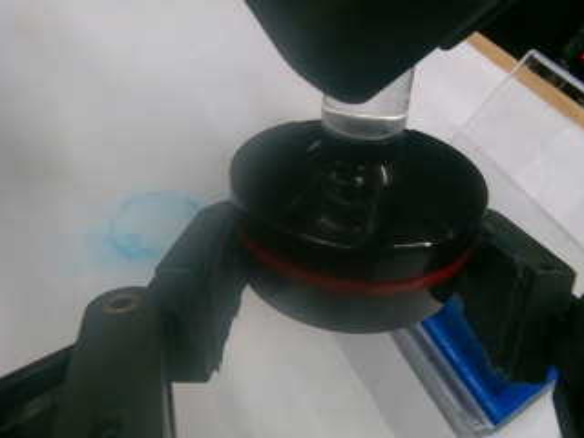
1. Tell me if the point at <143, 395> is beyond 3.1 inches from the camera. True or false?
False
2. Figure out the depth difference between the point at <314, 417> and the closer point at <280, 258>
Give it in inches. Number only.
3.1
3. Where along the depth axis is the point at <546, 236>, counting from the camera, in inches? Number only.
9.9
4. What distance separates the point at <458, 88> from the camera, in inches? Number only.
14.5
